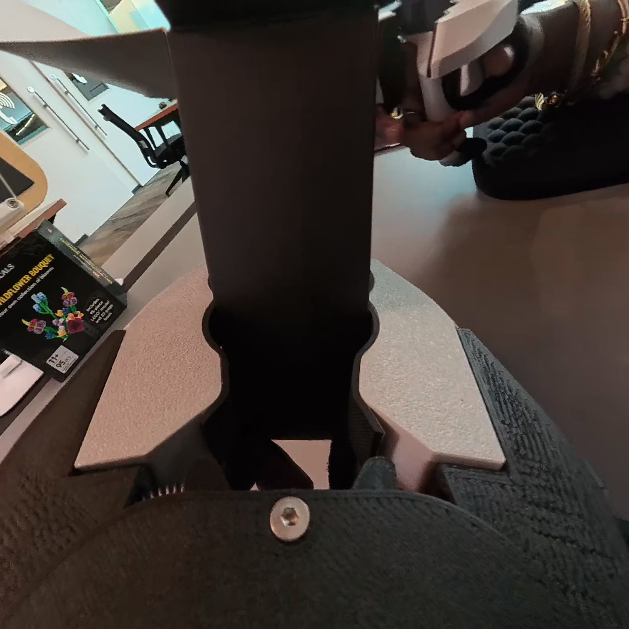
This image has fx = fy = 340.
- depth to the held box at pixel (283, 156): 2.9 inches.
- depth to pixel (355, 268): 3.5 inches.
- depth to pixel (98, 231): 161.7 inches.
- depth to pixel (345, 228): 3.3 inches.
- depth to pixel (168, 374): 3.0 inches.
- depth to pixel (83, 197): 161.9 inches.
